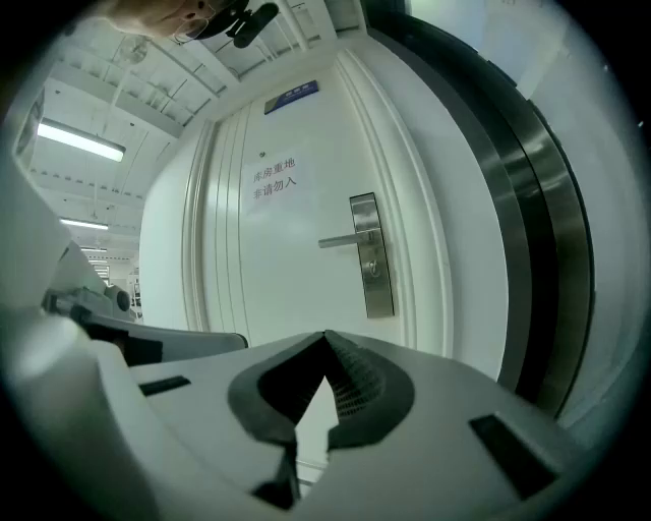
how far apart the paper sign at pixel (274, 176) and pixel (277, 161)

roughly 7.2cm

What depth would a depth sensor at the camera report for pixel (277, 161)?

roughly 53.1cm

If I'm looking through this camera, how far away is the paper sign at pixel (274, 176)?

roughly 52.5cm

depth of pixel (413, 253)

roughly 33.1cm

From where the camera stands, is pixel (438, 218) or pixel (217, 201) closer?

pixel (438, 218)

distance from camera to pixel (194, 276)?

roughly 60.4cm

What depth would a depth sensor at the camera report for pixel (390, 236)?

roughly 37.3cm

Is the gap between the camera and pixel (410, 255) smaller than 20cm? Yes or no?

no

